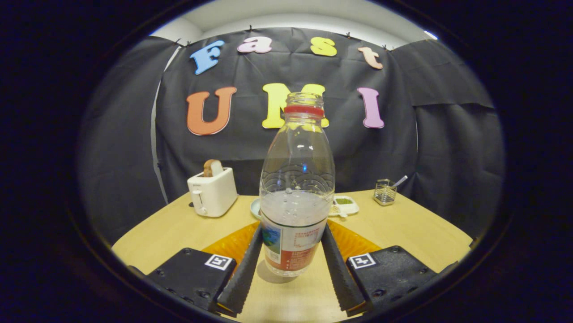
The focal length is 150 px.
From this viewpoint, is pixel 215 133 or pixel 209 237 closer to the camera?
pixel 209 237

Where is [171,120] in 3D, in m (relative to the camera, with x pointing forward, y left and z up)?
(0.613, 0.708, 0.319)

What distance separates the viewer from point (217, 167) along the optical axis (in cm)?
52.6

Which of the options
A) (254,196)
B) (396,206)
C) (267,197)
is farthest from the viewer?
(254,196)

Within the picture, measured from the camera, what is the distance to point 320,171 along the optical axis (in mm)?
99

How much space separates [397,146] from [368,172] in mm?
309

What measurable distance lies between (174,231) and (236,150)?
0.504 meters

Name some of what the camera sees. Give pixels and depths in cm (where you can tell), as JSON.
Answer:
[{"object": "wooden table", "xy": [170, 233]}, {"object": "pale round dish", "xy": [256, 208], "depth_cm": 51.1}, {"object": "bottle", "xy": [296, 197], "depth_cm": 9.6}, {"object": "small white tray", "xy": [345, 205], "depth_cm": 50.6}, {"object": "white toaster", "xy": [212, 194], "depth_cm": 42.4}, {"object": "small wire basket", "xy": [385, 192]}]

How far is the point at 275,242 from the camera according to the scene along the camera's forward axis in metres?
0.107

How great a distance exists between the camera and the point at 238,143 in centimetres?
67.7

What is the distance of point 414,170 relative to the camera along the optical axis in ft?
2.629

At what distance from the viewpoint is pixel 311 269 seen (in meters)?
0.236

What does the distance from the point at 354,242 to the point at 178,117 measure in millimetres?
966

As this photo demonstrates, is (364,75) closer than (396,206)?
No

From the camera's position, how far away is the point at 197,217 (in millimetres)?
430

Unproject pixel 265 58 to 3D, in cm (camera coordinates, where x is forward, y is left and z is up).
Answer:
(63.8, 15.3, 74.5)

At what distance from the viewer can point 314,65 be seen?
675mm

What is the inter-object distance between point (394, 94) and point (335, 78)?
464 mm
